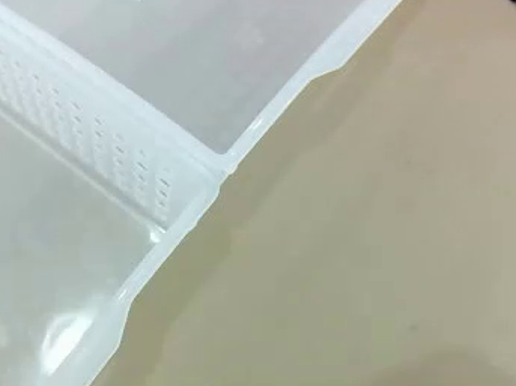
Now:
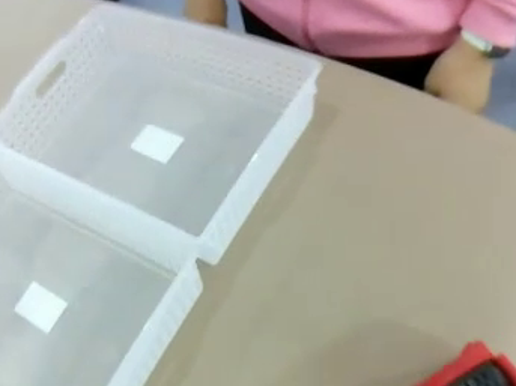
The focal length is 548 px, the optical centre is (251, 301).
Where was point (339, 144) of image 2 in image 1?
[426, 53]
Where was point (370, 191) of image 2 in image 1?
[467, 139]
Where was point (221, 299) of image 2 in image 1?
[214, 267]
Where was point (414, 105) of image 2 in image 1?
out of view
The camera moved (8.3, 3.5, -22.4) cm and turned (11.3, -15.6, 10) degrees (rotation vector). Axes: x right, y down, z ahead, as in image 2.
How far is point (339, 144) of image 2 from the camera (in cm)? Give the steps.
Match in image 1: (426, 53)
Lens distortion: too large to triangulate
Depth ≈ 52.1 cm
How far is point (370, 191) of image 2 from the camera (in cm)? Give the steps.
Match in image 1: (467, 139)
Lens distortion: too large to triangulate
Depth ≈ 49.9 cm
